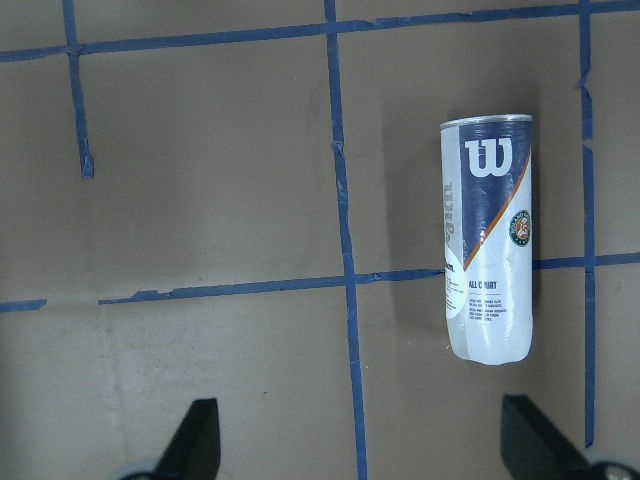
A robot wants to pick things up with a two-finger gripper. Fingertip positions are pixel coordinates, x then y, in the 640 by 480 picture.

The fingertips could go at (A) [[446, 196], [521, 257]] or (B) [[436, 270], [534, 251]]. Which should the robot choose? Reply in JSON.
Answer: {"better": "B", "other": "too_narrow"}

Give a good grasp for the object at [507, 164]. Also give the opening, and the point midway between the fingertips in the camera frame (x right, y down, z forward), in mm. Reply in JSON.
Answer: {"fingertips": [[435, 242], [535, 236]], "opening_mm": 90, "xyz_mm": [142, 3, 412]}

